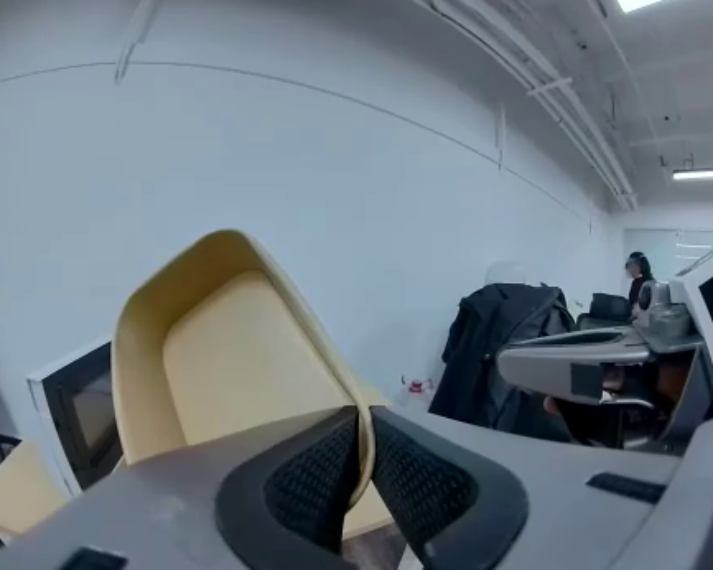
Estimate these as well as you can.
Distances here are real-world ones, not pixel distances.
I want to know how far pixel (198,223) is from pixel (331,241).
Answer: 0.63 meters
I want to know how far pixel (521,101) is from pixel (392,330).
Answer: 2.58 meters
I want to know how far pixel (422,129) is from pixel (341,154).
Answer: 0.63 meters
